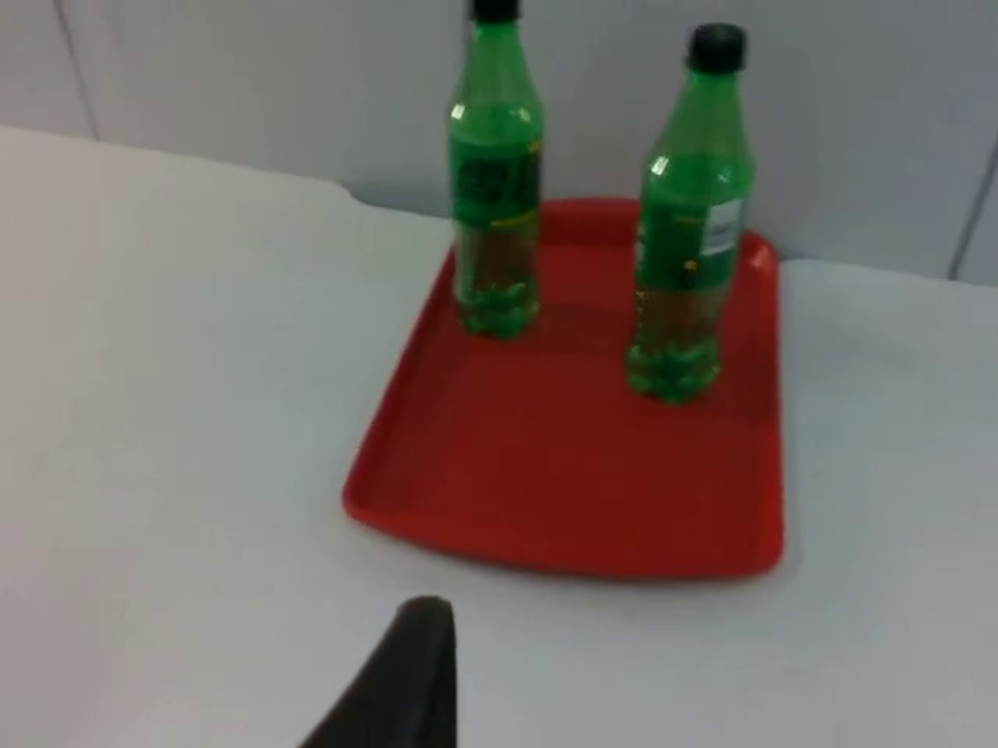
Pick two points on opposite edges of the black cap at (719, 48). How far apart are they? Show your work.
True size ≈ 2.9 cm
Edge pixels: (689, 45), (744, 51)
Size in pixels = √((744 − 689)² + (51 − 45)²) = 55 px
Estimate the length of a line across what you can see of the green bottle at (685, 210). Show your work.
True size ≈ 6.0 cm
Edge pixels: (641, 202), (743, 221)
Size in pixels = √((743 − 641)² + (221 − 202)²) = 104 px
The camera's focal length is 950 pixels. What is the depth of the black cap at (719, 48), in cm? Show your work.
Distance from the camera = focal length × true size ÷ size in pixels = 950 × 2.9 ÷ 55 = 50.1 cm
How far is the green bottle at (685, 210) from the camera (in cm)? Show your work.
Distance from the camera = focal length × true size ÷ size in pixels = 950 × 6.0 ÷ 104 = 54.8 cm
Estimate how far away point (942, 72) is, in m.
0.65
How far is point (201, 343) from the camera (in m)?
0.71
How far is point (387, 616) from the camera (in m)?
0.52
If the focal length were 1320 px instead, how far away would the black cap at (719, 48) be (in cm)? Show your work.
Distance from the camera = focal length × true size ÷ size in pixels = 1320 × 2.9 ÷ 55 = 69.6 cm
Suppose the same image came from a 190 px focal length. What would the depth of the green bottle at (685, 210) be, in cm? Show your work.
Distance from the camera = focal length × true size ÷ size in pixels = 190 × 6.0 ÷ 104 = 11.0 cm
